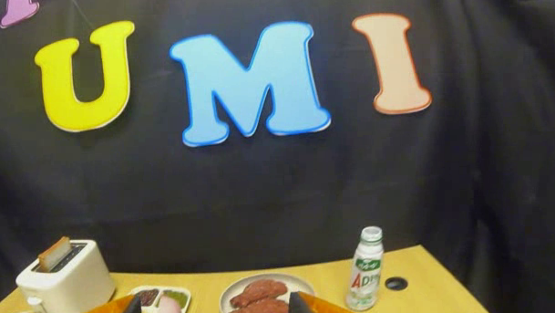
Does the point at (x=9, y=47) appear deeper in the image than the bottle located at (x=364, y=268)?
(1) No
(2) Yes
2
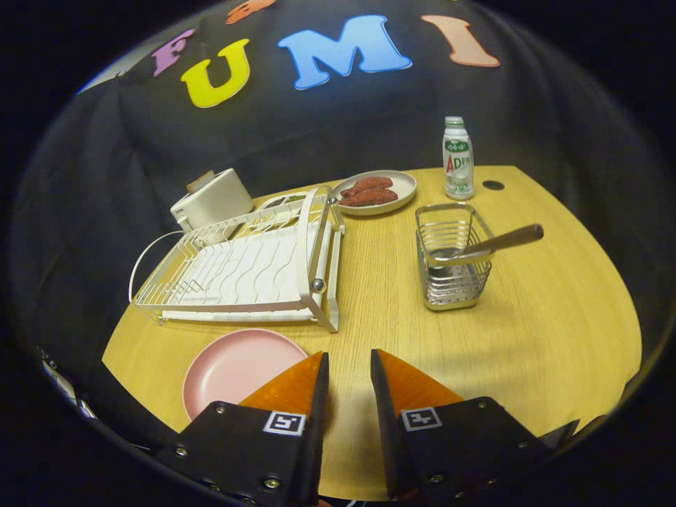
Does the point at (x=239, y=241) appear deeper in the image than the bottle located at (x=458, y=158)?
(1) No
(2) Yes
2
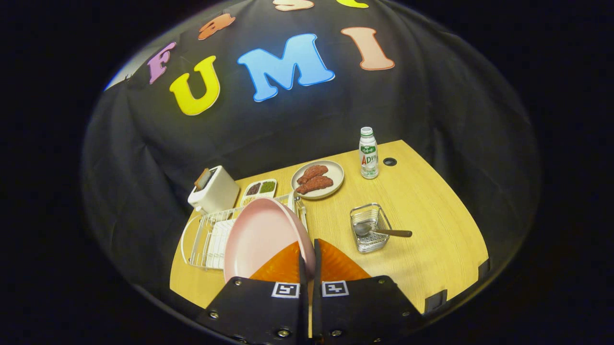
Does the drink bottle located at (x=368, y=153) appear deeper in the image than the small divided tray located at (x=260, y=189)?
(1) Yes
(2) No
2
